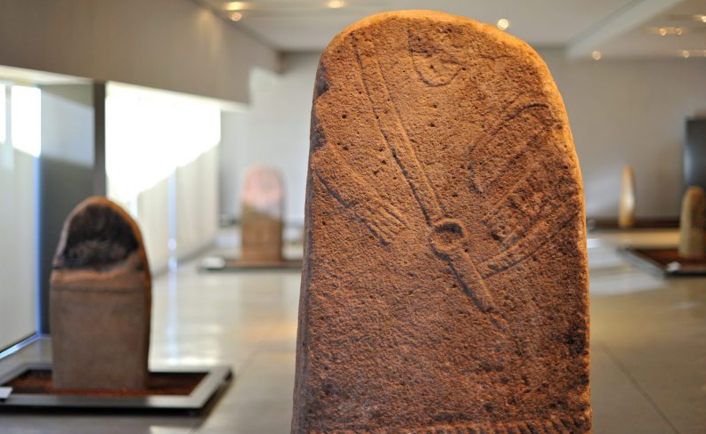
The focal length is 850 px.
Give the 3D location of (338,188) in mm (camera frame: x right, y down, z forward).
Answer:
(-50, -99, 2998)

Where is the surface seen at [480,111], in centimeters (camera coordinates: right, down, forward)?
(45, -38, 302)

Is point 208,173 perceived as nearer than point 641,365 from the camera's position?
No

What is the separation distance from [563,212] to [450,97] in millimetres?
581

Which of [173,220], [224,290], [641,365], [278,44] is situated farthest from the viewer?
[278,44]

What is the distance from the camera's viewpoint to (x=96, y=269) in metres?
5.54

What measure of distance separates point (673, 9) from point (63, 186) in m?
5.37

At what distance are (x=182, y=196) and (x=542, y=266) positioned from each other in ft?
32.5

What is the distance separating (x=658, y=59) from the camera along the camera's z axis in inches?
408

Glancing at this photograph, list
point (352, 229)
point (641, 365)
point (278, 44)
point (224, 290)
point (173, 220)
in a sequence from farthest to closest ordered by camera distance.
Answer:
point (278, 44), point (173, 220), point (224, 290), point (641, 365), point (352, 229)

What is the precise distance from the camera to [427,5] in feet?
31.7

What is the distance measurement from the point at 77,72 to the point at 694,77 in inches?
183

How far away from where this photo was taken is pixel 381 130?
9.89 feet

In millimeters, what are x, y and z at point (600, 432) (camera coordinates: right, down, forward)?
(1440, 1256, 4930)

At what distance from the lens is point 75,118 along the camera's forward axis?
7056 millimetres

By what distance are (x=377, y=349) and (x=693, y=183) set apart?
7.95m

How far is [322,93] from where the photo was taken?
305cm

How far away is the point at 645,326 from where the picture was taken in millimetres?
7522

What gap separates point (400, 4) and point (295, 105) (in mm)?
6913

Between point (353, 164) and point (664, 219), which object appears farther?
point (664, 219)

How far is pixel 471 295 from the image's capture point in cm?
300

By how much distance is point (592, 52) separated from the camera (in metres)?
12.8
